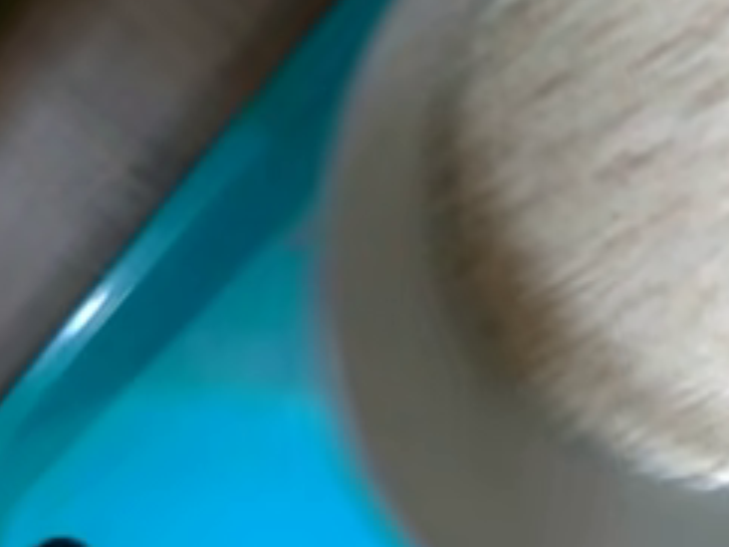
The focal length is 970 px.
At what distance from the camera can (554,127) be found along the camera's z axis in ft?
0.399

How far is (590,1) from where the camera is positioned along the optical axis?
114 millimetres

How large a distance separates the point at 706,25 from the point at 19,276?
0.109m

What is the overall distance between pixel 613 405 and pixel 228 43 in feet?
0.244

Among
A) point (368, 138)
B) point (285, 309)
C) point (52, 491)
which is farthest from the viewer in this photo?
point (52, 491)

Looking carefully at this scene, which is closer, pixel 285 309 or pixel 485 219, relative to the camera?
pixel 485 219

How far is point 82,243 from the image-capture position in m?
0.153

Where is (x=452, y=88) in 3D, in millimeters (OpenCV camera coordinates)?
(11, -23, 122)

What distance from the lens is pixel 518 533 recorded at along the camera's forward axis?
12.1 cm

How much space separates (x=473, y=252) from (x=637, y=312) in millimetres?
24

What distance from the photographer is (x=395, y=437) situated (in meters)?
0.111

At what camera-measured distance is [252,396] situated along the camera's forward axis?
0.162 meters

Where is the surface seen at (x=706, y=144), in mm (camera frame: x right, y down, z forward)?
(43, -16, 119)

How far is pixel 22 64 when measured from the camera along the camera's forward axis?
0.139 metres

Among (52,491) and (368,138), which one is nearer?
(368,138)

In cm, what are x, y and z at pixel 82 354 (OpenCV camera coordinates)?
(-4.2, 1.2, 14.9)

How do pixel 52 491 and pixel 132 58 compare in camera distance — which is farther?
pixel 52 491

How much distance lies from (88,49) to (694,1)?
81 mm

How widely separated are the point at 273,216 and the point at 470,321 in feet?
0.107

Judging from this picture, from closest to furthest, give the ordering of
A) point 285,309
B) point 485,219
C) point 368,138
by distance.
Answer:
1. point 368,138
2. point 485,219
3. point 285,309

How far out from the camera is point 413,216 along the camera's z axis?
4.92 inches

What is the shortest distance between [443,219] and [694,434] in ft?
0.161

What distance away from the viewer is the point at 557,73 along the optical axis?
119mm
